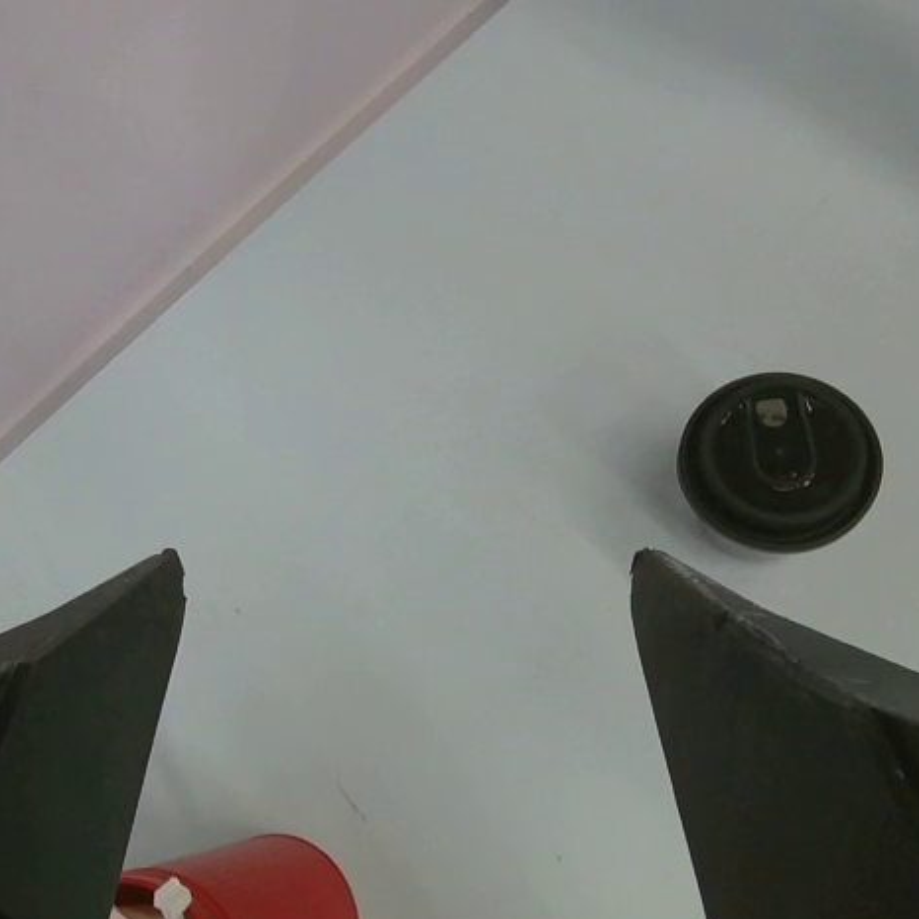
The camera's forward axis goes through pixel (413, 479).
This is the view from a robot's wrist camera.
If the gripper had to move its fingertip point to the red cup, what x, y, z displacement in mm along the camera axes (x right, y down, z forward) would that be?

[-71, 184, 224]

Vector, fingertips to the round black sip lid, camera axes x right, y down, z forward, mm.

[174, -26, 209]

